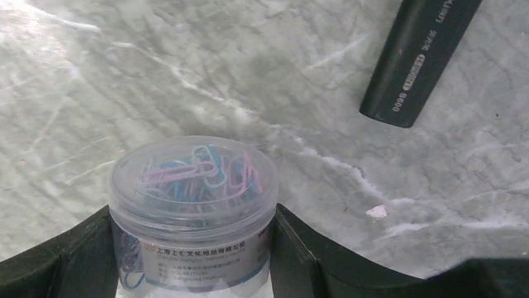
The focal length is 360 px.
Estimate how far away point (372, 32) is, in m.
0.148
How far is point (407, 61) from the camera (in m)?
0.139
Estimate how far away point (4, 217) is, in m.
0.187
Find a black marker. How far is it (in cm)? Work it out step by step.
Location: (424, 41)
Edges: (393, 22), (452, 54)
Span in pixels = √((452 - 393)² + (54 - 22)²) = 67 px
True span ≈ 2.6 cm
Distance = focal length × true span / span in pixels = 360 × 2.6 / 67 = 14.0 cm
